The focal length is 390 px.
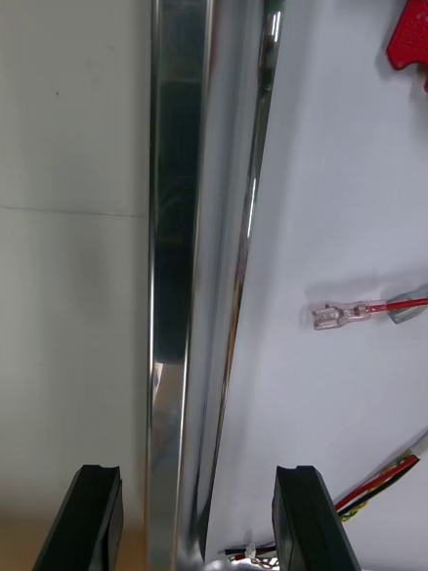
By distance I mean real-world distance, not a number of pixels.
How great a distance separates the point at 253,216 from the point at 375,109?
4.2 centimetres

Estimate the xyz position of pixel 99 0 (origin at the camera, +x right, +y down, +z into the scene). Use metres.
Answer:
(-0.028, -0.070, 0.094)

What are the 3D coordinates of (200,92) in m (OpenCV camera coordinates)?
(-0.003, -0.037, 0.074)

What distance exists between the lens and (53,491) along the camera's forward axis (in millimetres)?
172

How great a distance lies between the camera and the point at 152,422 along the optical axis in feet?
0.362

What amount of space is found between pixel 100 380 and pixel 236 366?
52 millimetres

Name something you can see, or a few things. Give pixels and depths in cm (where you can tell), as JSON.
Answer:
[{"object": "board", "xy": [419, 26], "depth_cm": 9.0}, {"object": "table", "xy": [62, 172], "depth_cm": 11.2}, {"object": "cable", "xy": [378, 480]}]

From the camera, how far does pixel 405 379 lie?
0.449 ft

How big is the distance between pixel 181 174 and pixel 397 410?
119 mm

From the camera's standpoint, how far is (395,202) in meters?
0.111

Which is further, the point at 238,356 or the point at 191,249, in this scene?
the point at 238,356

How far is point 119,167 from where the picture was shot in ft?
0.362

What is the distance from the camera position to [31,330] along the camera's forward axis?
13.5 centimetres

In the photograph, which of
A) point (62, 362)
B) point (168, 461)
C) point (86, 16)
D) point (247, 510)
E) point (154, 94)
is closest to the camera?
point (154, 94)

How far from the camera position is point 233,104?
0.097m

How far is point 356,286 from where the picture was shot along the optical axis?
122mm

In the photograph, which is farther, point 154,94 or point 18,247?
point 18,247

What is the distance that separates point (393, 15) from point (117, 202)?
0.084m
